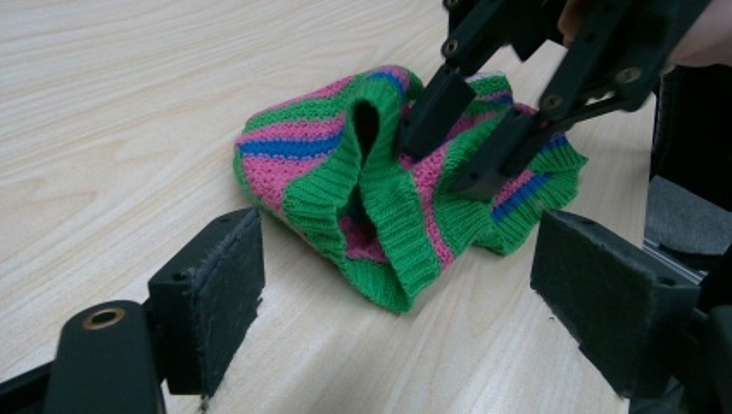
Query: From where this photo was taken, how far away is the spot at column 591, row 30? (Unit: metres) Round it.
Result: roughly 0.12 metres
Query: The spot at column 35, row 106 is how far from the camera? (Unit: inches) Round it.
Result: roughly 7 inches
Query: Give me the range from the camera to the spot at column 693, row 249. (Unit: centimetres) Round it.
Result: roughly 127 centimetres
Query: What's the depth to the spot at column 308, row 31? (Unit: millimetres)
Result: roughly 309 millimetres
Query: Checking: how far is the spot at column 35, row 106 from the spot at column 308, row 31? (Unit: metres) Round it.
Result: roughly 0.19 metres
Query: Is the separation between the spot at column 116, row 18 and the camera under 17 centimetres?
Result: no
